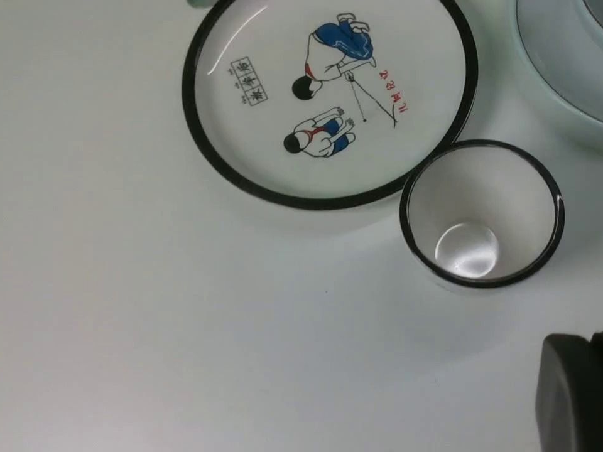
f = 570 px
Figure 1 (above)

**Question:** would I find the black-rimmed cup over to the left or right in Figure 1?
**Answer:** right

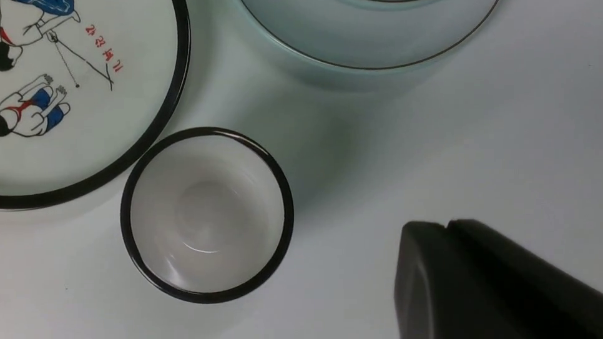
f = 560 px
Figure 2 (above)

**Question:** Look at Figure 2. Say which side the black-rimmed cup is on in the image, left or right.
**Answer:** left

